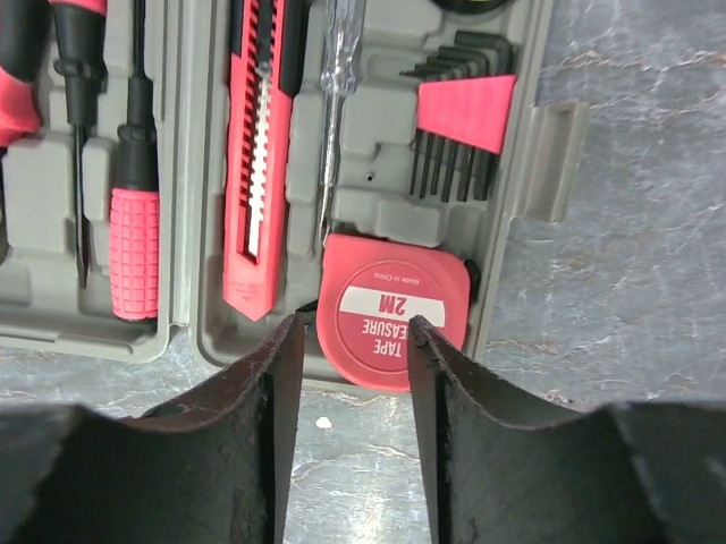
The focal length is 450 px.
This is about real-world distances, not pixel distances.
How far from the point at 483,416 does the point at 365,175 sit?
129 mm

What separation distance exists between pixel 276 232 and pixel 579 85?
13.8cm

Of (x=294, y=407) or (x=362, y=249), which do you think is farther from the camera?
(x=362, y=249)

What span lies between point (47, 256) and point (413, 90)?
0.547 feet

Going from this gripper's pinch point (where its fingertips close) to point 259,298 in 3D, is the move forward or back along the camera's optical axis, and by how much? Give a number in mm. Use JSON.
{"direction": "forward", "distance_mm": 37}

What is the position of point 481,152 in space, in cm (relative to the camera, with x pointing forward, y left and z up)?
(17.2, -4.7, 4.7)

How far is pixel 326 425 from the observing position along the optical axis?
0.715 feet

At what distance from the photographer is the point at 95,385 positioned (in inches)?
8.53

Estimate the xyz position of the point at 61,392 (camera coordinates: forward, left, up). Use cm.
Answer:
(21.8, 14.8, -5.9)

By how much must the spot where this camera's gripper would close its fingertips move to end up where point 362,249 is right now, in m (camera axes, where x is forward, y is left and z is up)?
(0.025, -0.003, 0.027)

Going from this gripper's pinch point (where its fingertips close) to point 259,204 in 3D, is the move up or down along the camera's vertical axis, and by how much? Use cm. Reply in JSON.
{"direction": "up", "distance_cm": 4.5}

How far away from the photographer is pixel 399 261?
17.4 cm

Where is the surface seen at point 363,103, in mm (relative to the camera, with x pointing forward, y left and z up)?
(167, -1, 64)

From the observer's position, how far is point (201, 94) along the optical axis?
0.536 ft

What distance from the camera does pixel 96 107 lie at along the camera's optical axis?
0.173 meters

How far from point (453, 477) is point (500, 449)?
29mm

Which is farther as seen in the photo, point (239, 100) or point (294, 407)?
point (239, 100)

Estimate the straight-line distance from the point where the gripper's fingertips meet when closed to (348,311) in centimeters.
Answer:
2.3

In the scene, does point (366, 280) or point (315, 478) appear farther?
point (315, 478)

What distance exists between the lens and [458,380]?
0.296ft

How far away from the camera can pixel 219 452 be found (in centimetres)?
5.6

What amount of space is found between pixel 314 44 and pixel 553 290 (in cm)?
14.4

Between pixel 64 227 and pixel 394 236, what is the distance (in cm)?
13.5

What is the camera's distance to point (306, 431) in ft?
0.719

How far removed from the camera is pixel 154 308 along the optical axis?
0.183 metres

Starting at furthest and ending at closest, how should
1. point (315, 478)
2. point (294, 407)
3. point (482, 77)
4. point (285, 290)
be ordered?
1. point (315, 478)
2. point (285, 290)
3. point (482, 77)
4. point (294, 407)

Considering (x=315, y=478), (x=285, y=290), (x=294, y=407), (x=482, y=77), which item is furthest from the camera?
(x=315, y=478)
